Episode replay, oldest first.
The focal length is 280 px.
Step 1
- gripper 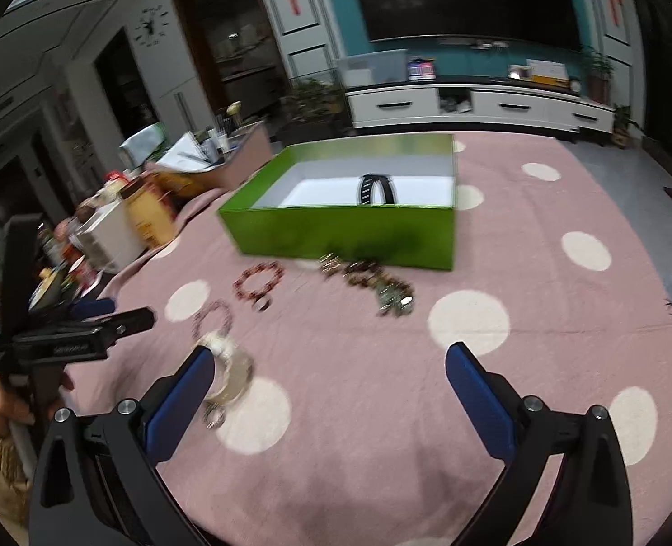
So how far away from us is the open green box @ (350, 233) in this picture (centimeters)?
27.4 centimeters.

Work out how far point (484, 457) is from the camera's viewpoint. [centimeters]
13.8 centimeters.

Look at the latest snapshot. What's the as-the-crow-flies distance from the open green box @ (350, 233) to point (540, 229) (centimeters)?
23.6 centimeters.

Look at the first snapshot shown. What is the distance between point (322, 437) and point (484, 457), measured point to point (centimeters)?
11.9 centimeters.

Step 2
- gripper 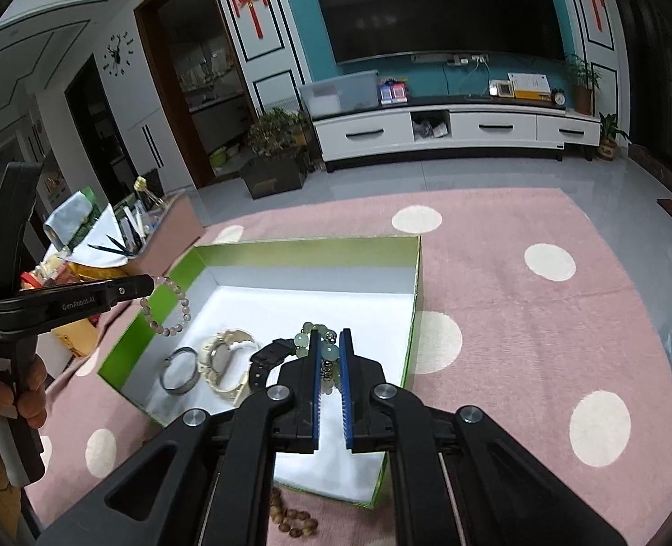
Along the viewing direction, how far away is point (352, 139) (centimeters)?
160.4 centimeters.

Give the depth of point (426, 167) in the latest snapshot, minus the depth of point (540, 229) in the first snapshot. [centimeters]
130.0 centimeters.

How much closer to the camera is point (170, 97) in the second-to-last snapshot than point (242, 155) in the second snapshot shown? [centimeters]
94.4 centimeters.

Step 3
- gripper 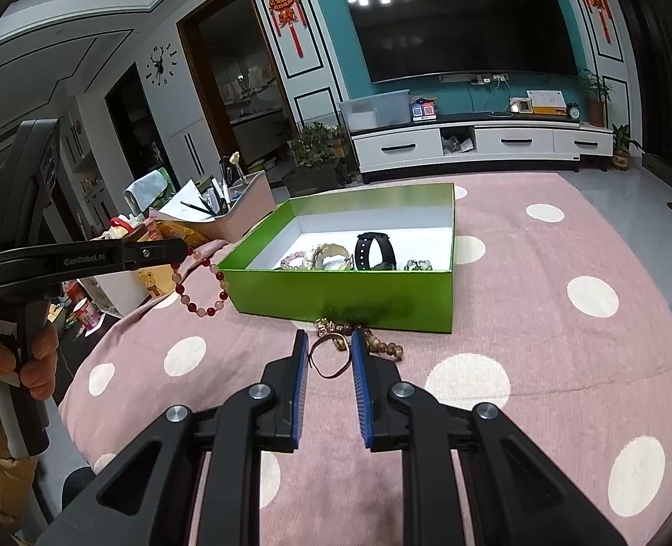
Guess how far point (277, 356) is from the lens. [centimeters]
28.4 centimeters.

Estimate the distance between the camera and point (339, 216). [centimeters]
45.2 centimeters.

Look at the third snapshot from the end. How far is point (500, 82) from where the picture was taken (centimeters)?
125.4 centimeters.

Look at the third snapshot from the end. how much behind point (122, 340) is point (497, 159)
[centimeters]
10.4 centimeters.

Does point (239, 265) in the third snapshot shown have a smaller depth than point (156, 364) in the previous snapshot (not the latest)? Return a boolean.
False

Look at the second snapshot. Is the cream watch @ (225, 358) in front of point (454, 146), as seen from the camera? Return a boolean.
True

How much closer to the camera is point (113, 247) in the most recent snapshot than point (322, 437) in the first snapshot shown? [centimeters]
6.0 centimeters.

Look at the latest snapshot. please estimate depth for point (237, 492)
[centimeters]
4.1 centimeters.

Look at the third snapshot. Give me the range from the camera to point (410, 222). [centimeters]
41.1 centimeters.

